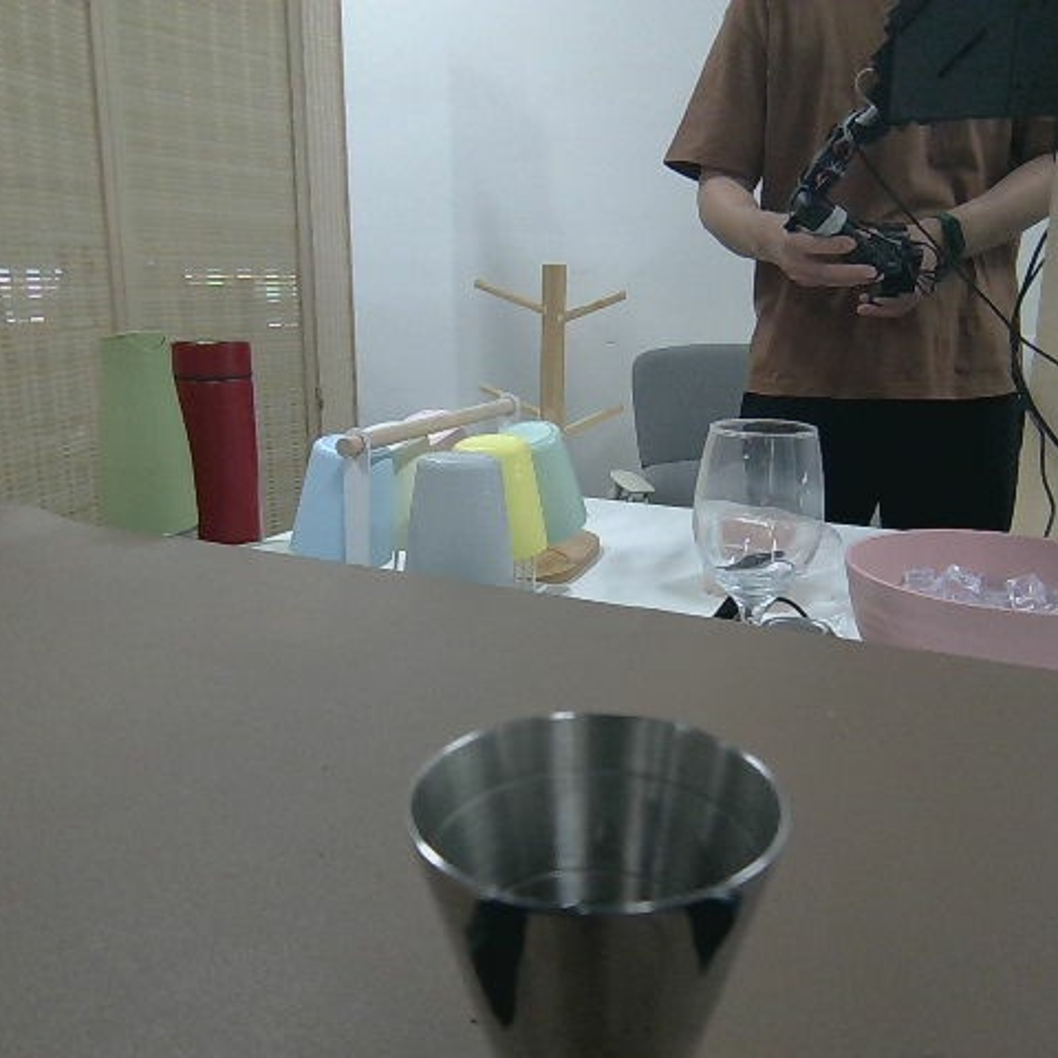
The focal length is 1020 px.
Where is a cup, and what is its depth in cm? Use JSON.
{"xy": [600, 849], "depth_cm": 15.2}
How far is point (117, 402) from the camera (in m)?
0.756
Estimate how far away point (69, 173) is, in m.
1.442
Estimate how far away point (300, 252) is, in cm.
191.1
